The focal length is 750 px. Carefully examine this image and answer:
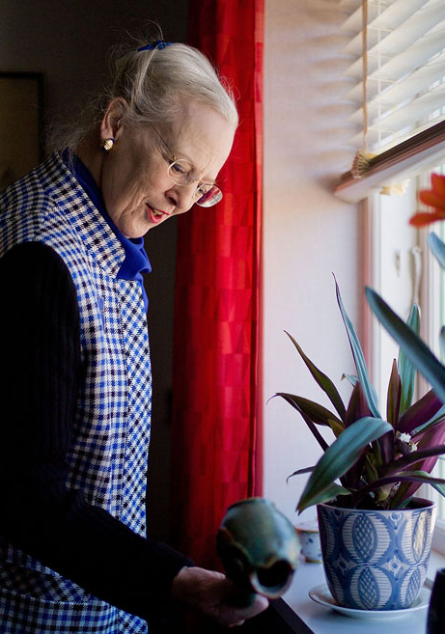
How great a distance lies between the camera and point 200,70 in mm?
1171

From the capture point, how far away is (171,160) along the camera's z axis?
1144mm

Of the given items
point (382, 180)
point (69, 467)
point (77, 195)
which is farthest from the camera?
point (382, 180)

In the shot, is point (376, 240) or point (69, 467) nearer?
point (69, 467)

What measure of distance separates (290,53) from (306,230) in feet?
1.23

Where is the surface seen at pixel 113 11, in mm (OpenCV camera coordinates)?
(-367, -1031, 2614)

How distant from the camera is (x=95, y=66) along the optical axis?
2611mm

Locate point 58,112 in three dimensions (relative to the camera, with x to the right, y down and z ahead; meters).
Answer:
(-0.55, -0.69, 2.60)

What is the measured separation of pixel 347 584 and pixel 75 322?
519mm

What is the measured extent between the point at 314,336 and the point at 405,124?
468 mm

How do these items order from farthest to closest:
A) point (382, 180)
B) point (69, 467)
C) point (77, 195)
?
point (382, 180) → point (77, 195) → point (69, 467)

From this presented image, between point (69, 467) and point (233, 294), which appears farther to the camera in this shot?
point (233, 294)

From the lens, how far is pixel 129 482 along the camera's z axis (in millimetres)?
1100

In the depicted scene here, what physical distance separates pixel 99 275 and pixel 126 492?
1.04ft

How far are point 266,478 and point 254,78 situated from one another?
803 millimetres

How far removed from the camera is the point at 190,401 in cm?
160

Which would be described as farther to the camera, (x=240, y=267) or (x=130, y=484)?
(x=240, y=267)

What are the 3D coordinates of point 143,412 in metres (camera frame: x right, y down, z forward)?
(-0.12, 0.14, 1.13)

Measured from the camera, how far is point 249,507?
2.37 ft

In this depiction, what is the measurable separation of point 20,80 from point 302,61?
4.27 ft

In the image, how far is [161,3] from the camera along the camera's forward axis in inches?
103

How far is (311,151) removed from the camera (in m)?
1.62

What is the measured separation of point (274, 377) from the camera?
5.24ft
